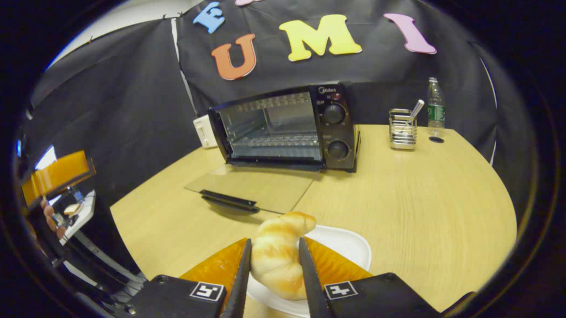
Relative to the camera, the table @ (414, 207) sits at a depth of 8.0 inches.
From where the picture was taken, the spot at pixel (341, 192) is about 11.3 inches away.
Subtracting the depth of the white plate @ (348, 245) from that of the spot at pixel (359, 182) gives 4.9 inches.
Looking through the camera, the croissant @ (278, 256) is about 4.2 inches away.
